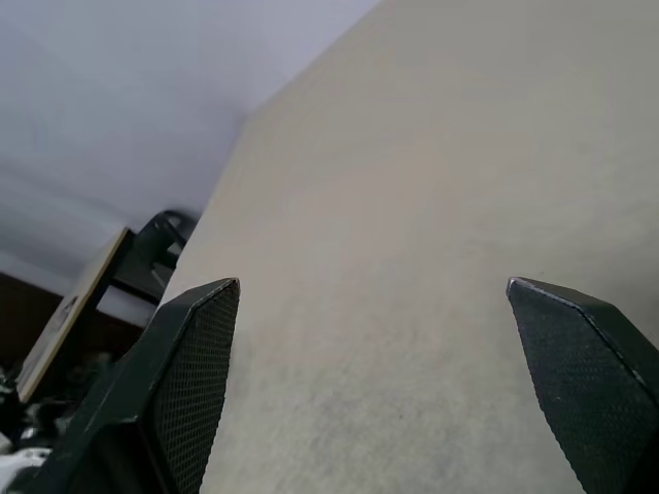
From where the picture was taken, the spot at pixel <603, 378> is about 2.6 in away.
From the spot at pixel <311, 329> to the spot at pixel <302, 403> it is 2.2 in.
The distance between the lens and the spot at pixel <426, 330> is 8.9 in.
